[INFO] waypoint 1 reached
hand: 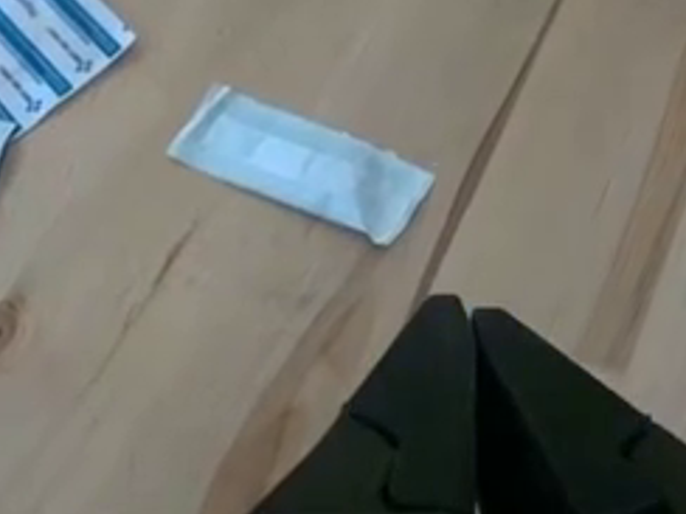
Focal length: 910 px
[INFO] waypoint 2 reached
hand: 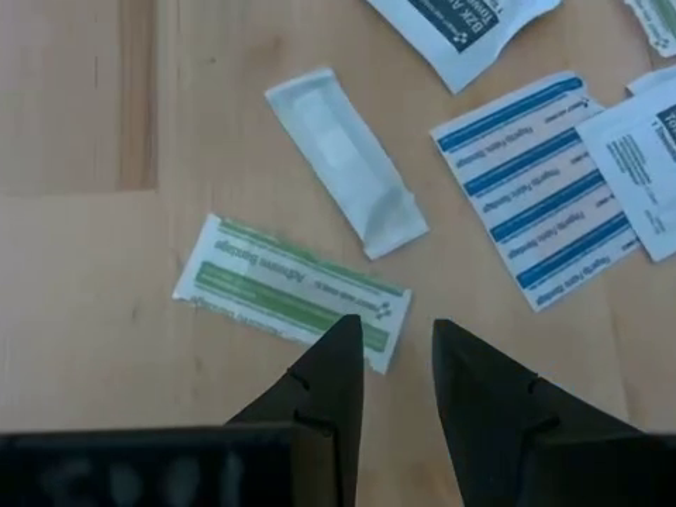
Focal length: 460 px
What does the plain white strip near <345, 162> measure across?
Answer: 0.021m.
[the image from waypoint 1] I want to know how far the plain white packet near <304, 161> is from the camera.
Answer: 0.210m.
